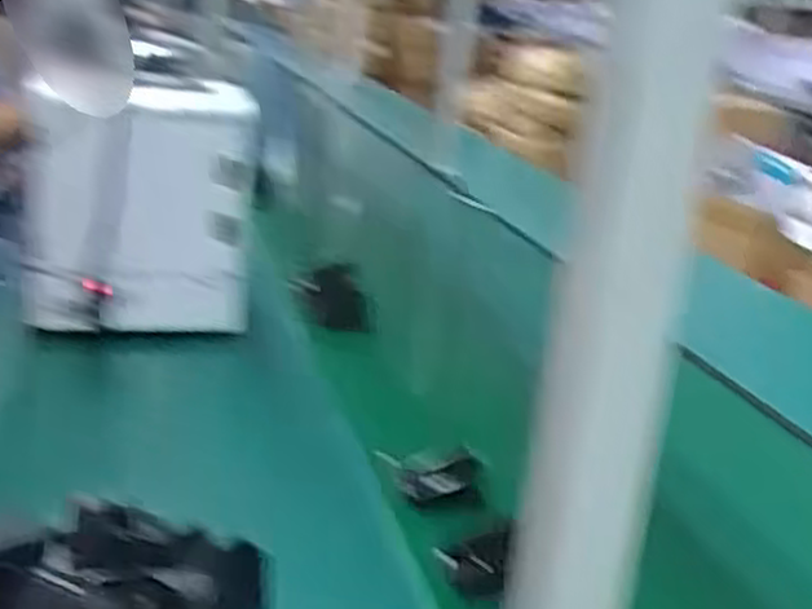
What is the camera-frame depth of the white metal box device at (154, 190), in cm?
97.8
